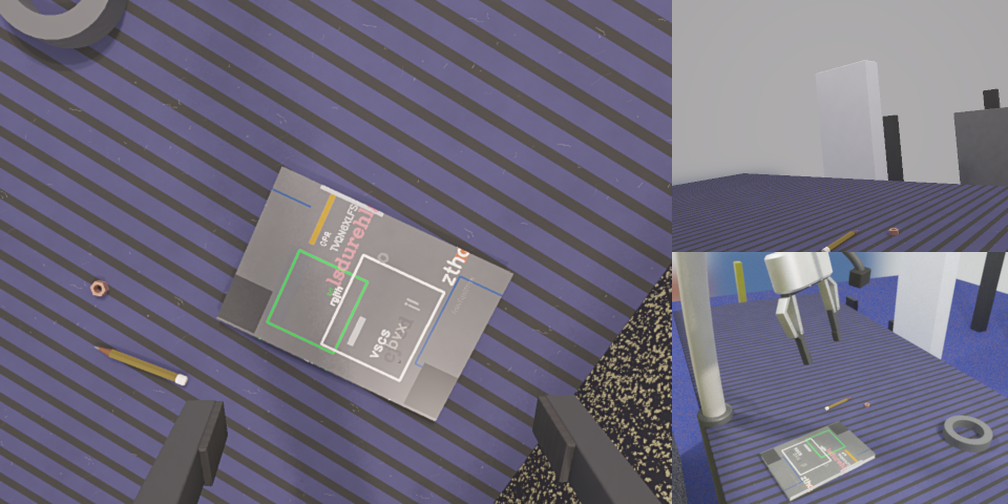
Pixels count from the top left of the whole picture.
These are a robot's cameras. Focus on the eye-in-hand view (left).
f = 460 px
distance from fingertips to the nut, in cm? 38.2 centimeters.
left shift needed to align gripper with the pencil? Yes.
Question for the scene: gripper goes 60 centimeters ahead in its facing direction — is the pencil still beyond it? No.
